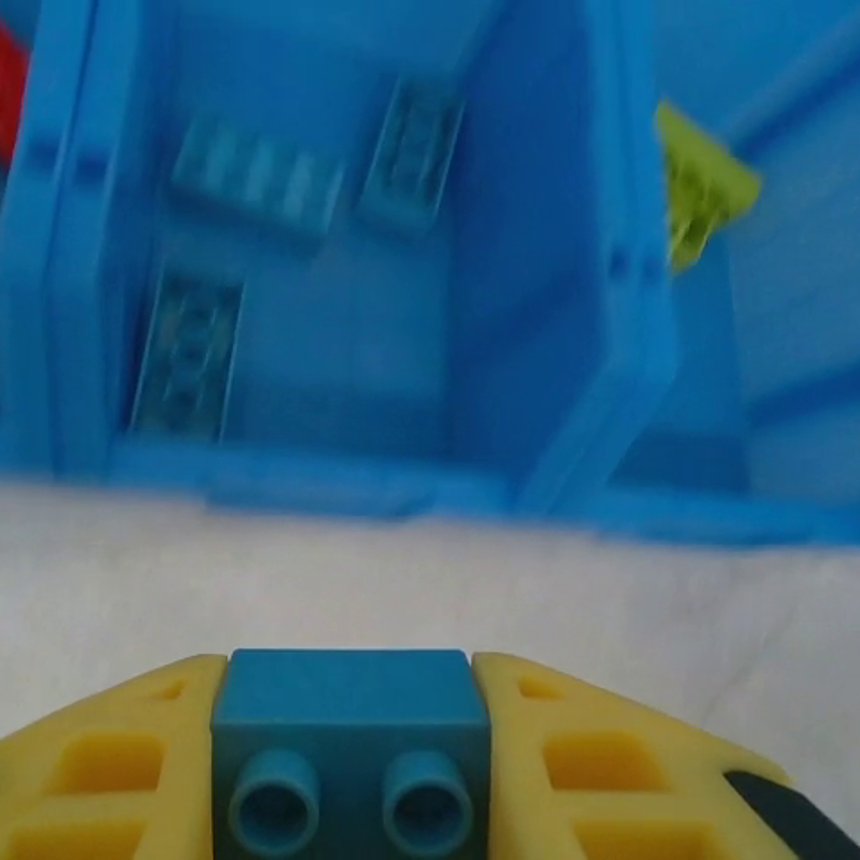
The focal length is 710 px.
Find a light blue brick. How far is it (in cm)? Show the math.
Position in the image: (352, 739)
Edge pixels: (214, 754), (490, 754)
Apparent size = 490 - 214 = 276 px
Actual size ~ 2.8 cm
Depth = focal length * actual size / apparent size = 710 * 2.8 / 276 = 7.2 cm
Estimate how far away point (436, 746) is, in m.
0.069
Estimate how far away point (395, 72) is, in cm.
32.9
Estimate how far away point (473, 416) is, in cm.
26.6
